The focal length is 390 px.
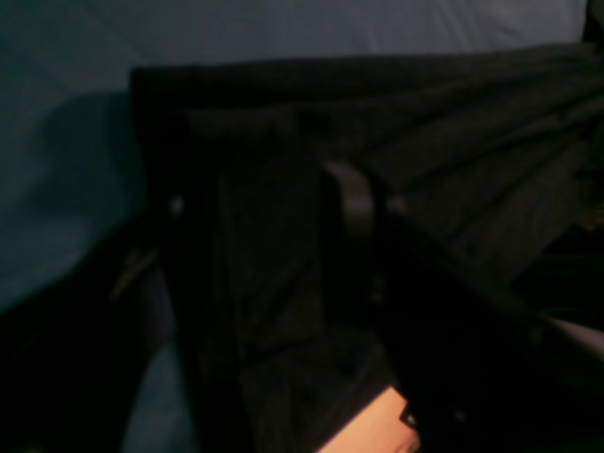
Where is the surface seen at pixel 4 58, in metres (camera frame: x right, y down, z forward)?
(-0.091, -0.052, 0.115)

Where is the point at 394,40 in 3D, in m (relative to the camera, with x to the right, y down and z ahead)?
(0.052, -0.107, 0.228)

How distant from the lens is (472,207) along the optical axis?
315 millimetres

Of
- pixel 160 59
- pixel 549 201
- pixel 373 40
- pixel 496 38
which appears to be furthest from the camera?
pixel 549 201

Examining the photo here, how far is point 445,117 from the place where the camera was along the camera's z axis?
0.25m

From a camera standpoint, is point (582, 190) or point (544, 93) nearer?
point (544, 93)

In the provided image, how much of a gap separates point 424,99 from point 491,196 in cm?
14.0

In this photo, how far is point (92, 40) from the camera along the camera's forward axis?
0.425 feet

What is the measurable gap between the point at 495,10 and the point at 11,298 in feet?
1.14

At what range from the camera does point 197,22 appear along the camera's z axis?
0.15 meters

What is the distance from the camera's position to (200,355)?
175mm

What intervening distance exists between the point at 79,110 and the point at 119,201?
0.03 metres

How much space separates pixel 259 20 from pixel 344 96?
0.05 m

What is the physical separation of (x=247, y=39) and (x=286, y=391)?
165 mm

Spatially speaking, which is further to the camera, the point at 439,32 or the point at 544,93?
the point at 544,93

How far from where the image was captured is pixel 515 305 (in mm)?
64

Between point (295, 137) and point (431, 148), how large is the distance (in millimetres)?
112

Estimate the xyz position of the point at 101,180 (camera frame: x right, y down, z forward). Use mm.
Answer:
(-73, -17, 138)

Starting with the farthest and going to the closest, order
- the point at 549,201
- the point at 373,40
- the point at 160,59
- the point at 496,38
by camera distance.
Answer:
1. the point at 549,201
2. the point at 496,38
3. the point at 373,40
4. the point at 160,59

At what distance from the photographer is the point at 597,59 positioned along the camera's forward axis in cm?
44.1

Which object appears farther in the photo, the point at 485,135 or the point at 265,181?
the point at 485,135

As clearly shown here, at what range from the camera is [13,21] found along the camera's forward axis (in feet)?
0.38

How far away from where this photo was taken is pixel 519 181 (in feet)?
1.22
